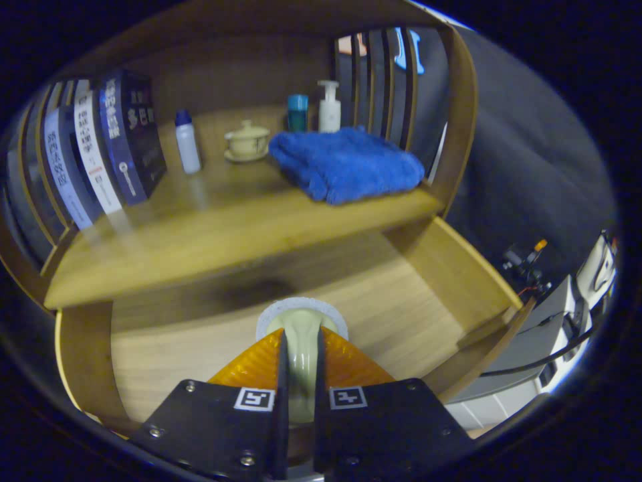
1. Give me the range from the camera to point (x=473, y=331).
211 mm.
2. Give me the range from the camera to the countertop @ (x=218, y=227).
201 mm.
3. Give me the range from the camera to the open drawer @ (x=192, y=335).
208 mm.
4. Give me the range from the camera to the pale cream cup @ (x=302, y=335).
133 mm.
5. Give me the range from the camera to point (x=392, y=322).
245 mm.
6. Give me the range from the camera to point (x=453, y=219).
1099 mm.
